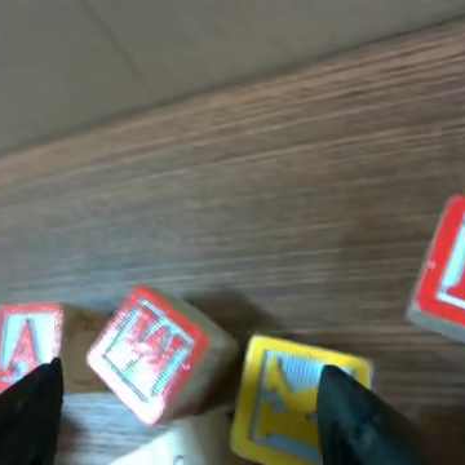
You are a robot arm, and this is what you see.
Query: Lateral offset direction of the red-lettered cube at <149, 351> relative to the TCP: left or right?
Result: left
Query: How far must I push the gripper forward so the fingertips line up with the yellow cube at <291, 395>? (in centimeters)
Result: 0.9
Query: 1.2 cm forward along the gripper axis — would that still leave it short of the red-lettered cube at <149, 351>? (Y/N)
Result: Y.
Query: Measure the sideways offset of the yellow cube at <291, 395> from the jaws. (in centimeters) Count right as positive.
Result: 2.6
